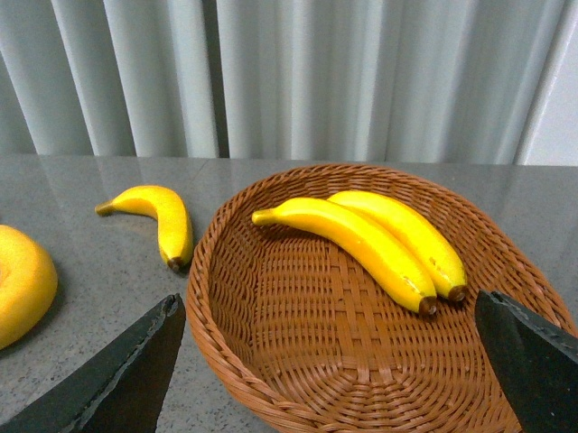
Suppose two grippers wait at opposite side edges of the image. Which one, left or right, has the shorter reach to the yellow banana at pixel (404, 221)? right
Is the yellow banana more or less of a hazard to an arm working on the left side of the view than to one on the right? less
